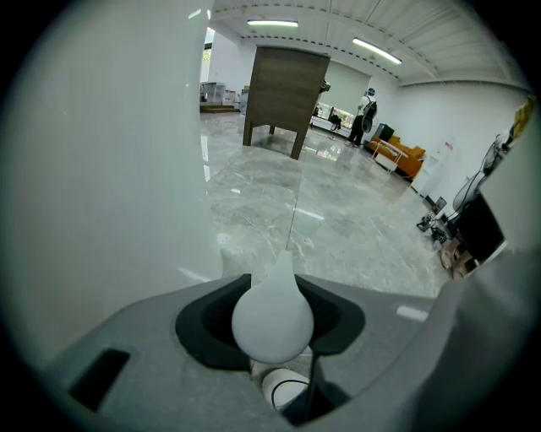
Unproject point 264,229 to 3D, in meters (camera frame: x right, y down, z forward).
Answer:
(-0.019, 0.057, 0.417)

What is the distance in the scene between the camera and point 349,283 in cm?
32.1

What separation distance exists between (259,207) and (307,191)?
0.288m

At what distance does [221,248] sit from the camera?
34.1 cm

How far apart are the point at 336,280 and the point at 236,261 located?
0.972 ft

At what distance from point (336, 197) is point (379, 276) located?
438 mm

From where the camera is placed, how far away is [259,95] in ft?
2.291

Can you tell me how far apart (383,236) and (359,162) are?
1512 millimetres

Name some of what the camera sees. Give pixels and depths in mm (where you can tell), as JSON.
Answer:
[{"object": "brown cabinet", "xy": [284, 98], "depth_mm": 677}, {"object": "white teardrop-shaped bottle", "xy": [271, 320]}]

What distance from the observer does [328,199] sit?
2.053 ft

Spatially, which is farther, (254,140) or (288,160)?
(254,140)

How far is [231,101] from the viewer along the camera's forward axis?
12.172 feet

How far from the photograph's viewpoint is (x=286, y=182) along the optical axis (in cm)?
66.1

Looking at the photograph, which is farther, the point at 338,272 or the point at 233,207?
the point at 233,207

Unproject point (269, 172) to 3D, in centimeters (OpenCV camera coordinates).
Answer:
(-0.4, -22.4, 70.3)

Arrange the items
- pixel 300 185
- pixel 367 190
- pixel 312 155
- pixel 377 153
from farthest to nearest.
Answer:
pixel 377 153
pixel 312 155
pixel 367 190
pixel 300 185

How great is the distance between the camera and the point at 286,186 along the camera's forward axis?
63.5 centimetres

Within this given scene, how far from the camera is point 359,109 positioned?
10.367 feet
